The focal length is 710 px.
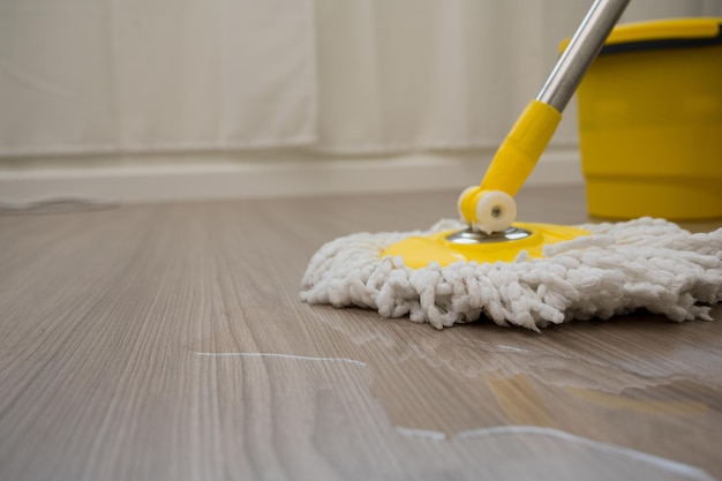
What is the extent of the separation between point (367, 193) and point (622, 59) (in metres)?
0.96

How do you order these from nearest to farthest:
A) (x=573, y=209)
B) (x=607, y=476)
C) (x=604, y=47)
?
(x=607, y=476), (x=604, y=47), (x=573, y=209)

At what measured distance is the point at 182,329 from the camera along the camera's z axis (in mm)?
596

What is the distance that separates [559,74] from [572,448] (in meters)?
0.48

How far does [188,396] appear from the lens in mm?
427

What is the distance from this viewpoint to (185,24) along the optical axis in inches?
74.0

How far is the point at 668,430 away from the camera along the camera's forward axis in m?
0.35

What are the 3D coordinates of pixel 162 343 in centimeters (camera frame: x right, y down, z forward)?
(-16, 8, 55)

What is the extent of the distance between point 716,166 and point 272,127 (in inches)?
44.9

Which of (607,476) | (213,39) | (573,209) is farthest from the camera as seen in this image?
(213,39)

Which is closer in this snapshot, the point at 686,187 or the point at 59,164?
the point at 686,187

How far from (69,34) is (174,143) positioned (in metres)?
0.38

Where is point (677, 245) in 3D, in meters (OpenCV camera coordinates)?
(0.28, 0.00, 0.63)

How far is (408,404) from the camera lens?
40 centimetres

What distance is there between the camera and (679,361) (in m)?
0.46

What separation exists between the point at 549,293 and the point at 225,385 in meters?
0.25

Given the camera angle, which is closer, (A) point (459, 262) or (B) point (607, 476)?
(B) point (607, 476)

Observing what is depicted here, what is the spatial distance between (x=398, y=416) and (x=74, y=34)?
5.73 ft

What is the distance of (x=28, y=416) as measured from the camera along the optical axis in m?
0.40

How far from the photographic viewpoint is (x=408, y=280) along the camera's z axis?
586 millimetres

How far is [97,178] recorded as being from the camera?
1931 millimetres

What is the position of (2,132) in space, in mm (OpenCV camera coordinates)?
(-927, -281, 1835)
